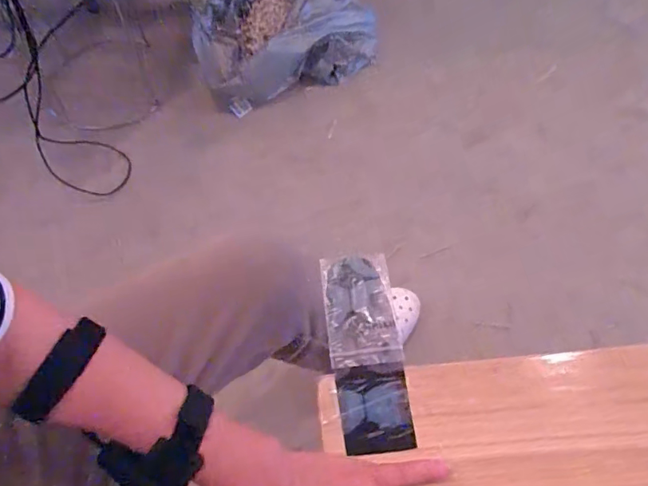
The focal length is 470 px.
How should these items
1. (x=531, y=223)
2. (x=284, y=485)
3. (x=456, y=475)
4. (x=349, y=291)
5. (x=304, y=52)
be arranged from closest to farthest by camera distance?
(x=284, y=485)
(x=456, y=475)
(x=349, y=291)
(x=531, y=223)
(x=304, y=52)

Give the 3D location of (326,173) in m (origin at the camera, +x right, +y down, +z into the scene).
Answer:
(0.006, -0.181, 1.204)

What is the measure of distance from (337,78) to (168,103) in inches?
18.73

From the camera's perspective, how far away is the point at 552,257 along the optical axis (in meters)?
1.05

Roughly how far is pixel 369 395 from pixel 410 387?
0.123 feet

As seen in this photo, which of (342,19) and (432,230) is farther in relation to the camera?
(342,19)

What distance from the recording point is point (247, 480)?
13.26 inches

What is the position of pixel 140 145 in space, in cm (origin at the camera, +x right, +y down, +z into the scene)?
(-50.3, -26.7, 125.3)

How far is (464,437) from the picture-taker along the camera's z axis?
0.40 metres

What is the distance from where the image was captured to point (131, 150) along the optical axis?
4.104 feet

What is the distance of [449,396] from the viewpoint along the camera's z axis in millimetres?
419

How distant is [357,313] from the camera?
44.3 cm

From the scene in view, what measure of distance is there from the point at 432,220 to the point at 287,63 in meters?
0.56

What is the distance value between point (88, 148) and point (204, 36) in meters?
0.44

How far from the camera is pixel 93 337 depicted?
1.084 ft

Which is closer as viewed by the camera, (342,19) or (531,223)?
(531,223)

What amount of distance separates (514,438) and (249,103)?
3.526ft

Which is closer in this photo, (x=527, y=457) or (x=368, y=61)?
(x=527, y=457)

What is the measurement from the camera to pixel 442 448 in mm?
398

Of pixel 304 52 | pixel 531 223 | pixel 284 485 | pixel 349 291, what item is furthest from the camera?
pixel 304 52

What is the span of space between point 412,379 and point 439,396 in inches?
1.04

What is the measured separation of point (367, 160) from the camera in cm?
119.9

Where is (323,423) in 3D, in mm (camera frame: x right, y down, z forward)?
(-1, 153, 402)
